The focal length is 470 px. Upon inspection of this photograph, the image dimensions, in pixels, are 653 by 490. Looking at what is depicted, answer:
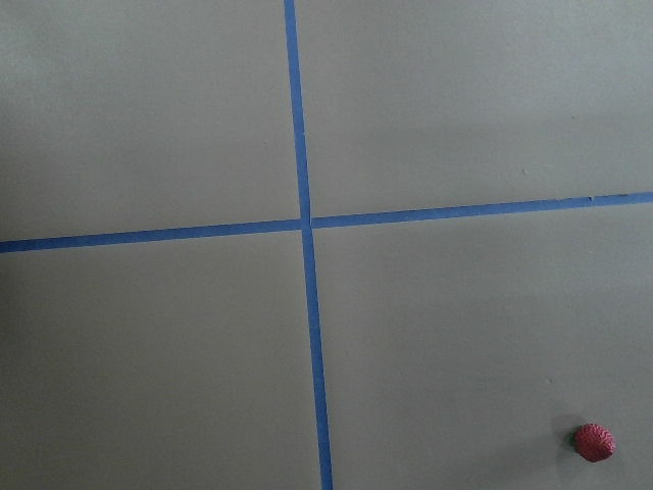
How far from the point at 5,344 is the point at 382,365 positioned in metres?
0.330

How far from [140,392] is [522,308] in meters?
0.347

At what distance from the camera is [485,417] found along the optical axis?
0.420 m

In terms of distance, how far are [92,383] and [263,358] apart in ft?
0.490

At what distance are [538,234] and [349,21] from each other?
0.264 m

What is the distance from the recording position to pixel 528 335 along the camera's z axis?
42.7 centimetres

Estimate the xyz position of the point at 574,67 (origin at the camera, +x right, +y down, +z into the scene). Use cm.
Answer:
(23.6, -17.1, 45.0)

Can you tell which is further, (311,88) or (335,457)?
(311,88)

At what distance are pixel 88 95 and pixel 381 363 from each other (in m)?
0.360

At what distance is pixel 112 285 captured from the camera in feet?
1.376

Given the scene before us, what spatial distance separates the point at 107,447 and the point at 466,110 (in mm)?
439

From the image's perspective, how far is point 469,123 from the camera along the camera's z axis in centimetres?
44.2

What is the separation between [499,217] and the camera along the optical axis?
43.6cm

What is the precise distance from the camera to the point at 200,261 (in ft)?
1.390

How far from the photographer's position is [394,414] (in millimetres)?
418

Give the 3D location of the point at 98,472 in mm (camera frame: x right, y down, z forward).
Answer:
(-196, 192, 405)

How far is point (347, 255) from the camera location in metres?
0.428

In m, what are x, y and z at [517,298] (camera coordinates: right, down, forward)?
(0.173, 0.046, 0.430)

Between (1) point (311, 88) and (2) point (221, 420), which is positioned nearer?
(2) point (221, 420)

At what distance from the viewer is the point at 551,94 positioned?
44.7 centimetres

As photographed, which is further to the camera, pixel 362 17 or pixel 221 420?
pixel 362 17
